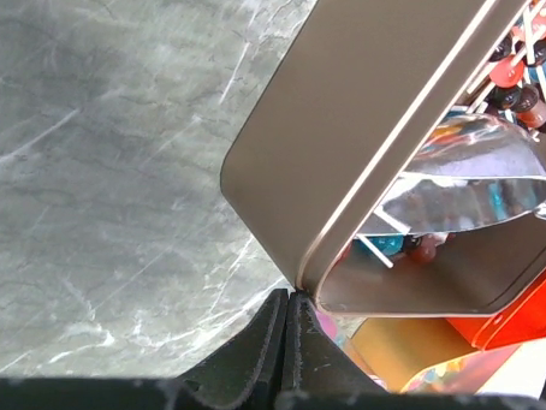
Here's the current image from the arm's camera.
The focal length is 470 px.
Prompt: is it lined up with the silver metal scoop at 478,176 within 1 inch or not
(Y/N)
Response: N

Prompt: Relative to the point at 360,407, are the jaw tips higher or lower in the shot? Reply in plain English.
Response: The jaw tips are higher in the shot.

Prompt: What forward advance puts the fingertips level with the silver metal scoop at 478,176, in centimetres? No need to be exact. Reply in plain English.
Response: Counting only the direction the gripper points, the silver metal scoop at 478,176 is ahead of the jaw tips by 4 centimetres.

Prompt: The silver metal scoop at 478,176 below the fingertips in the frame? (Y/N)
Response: N.

